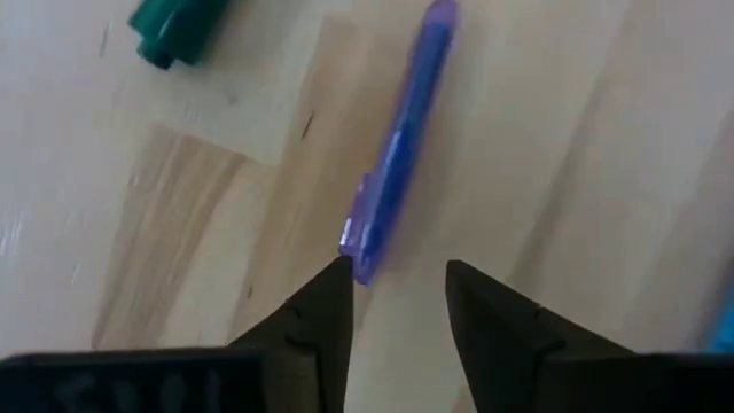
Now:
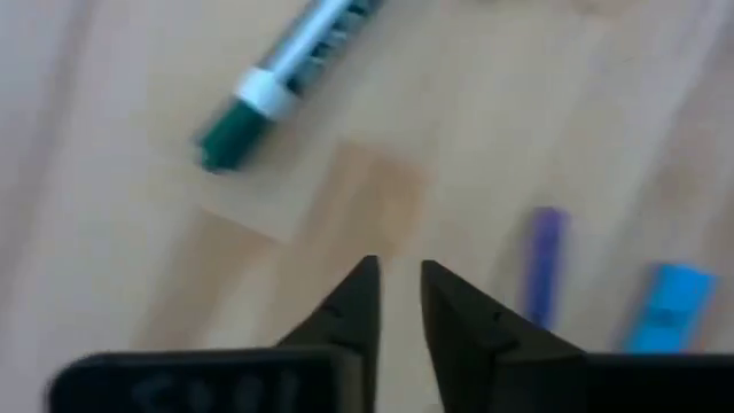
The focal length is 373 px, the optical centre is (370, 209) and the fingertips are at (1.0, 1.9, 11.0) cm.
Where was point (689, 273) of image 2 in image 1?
out of view
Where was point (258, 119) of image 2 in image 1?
out of view
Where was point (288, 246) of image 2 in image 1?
[278, 169]
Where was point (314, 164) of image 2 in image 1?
[296, 50]
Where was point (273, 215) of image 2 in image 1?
[255, 128]
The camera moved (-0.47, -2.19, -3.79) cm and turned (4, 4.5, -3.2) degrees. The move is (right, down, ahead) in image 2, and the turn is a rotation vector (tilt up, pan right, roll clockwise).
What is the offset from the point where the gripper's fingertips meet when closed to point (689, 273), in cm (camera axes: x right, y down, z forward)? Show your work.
Same point in image 1: out of view, so can't triangulate
Depth by eye ~ 16.1 cm
Right of the camera ~ 14.0 cm
Down from the camera ~ 2.8 cm
From the fingertips = (right, down, depth) - fingertips = (14.0, 2.8, 16.1) - (1.0, 1.9, 11.0) = (13.0, 0.9, 5.1) cm
If I closed now, would that point be between the fingertips? no
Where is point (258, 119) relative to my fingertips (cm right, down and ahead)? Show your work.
Same point in image 1: out of view, so can't triangulate
Depth by eye ~ 13.2 cm
Right of the camera = (x - centre x) * depth / focal length = (258 - 370) * 13.2 / 373 = -4.0 cm
Down from the camera = (y - centre y) * depth / focal length = (119 - 209) * 13.2 / 373 = -3.2 cm
From the fingertips = (right, down, depth) - fingertips = (-4.0, -3.2, 13.2) - (1.0, 1.9, 11.0) = (-5.0, -5.1, 2.2) cm
If I closed now, would that point be between the fingertips? no
